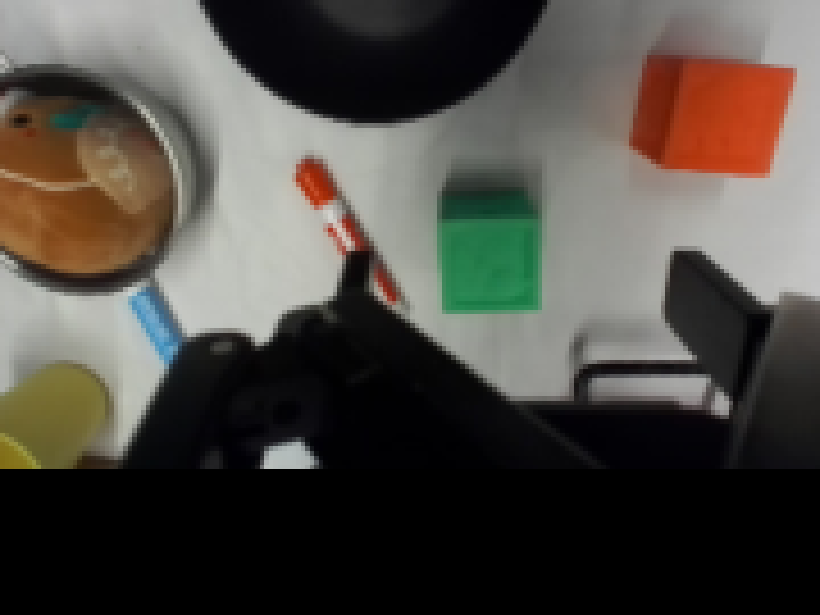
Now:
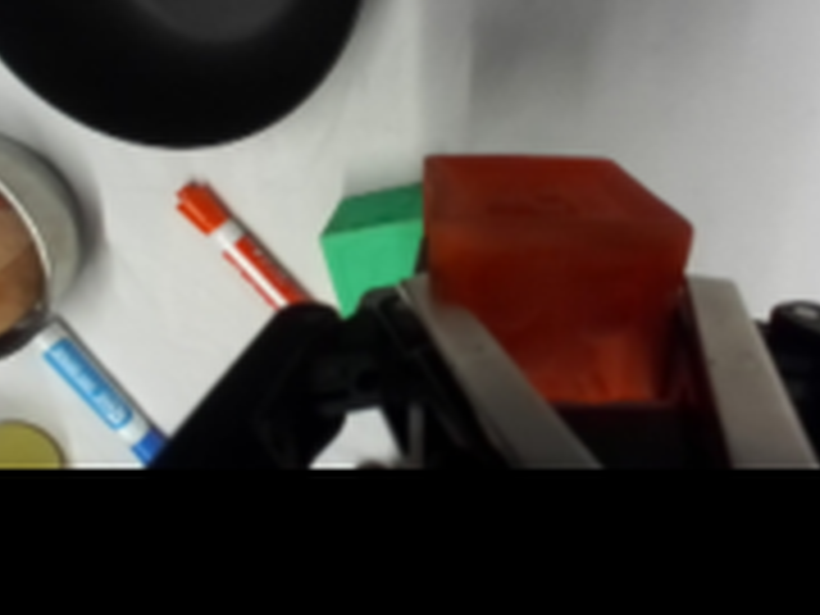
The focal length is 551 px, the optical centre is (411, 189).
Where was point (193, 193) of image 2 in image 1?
[311, 168]
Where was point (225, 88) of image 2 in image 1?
[375, 80]
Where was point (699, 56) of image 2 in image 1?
hidden
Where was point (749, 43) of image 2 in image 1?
[809, 116]
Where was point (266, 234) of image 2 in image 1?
[364, 217]
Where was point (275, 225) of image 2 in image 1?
[375, 209]
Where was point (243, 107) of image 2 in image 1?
[397, 97]
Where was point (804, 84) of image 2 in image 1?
out of view
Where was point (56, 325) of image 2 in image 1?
[144, 274]
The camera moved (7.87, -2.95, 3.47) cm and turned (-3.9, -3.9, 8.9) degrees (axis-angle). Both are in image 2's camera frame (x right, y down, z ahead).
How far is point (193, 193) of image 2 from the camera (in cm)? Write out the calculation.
Same point in image 1: (311, 168)
Lens distortion: small
With the camera's turn undone = (311, 168) rotated by (3.9, 3.9, -8.9) degrees = (344, 144)
Parallax in x = 344 - 193 = 151 px
Pixels from centre = 344 - 411 = -67 px
Depth = (focal length * move right - pixels from centre * move ahead) / parallax = (551 * 7.87 - (-67) * 3.47) / 151 = (4336.37 - (-232.49)) / 151 = 4568.86 / 151 = 30.3 cm
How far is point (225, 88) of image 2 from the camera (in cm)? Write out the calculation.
Same point in image 1: (375, 80)
Lens distortion: small
With the camera's turn undone = (375, 80) rotated by (3.9, 3.9, -8.9) degrees = (393, 45)
Parallax in x = 393 - 225 = 168 px
Pixels from centre = 393 - 411 = -18 px
Depth = (focal length * move right - pixels from centre * move ahead) / parallax = (551 * 7.87 - (-18) * 3.47) / 168 = (4336.37 - (-62.46)) / 168 = 4398.83 / 168 = 26.2 cm
